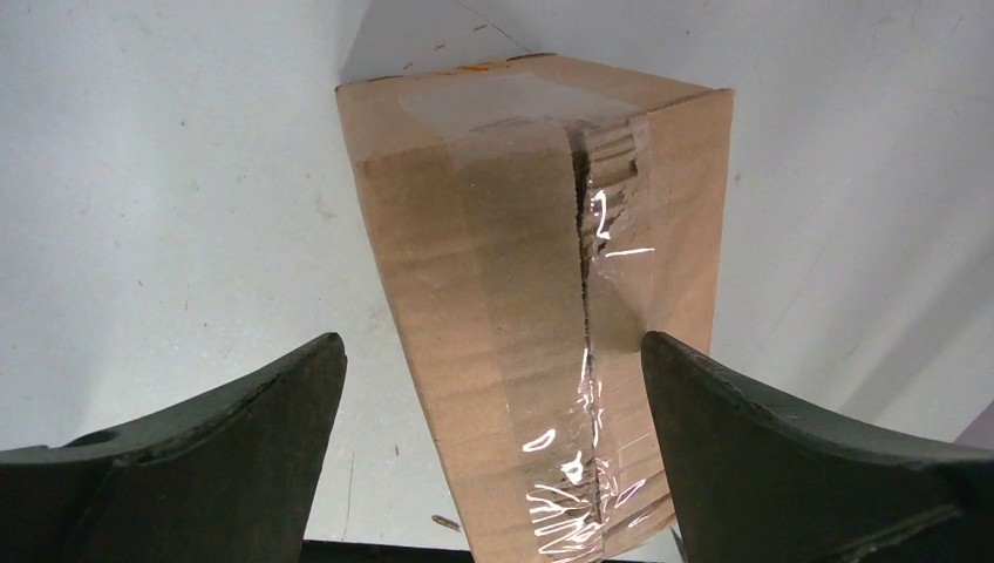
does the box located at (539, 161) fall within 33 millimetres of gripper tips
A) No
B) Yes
A
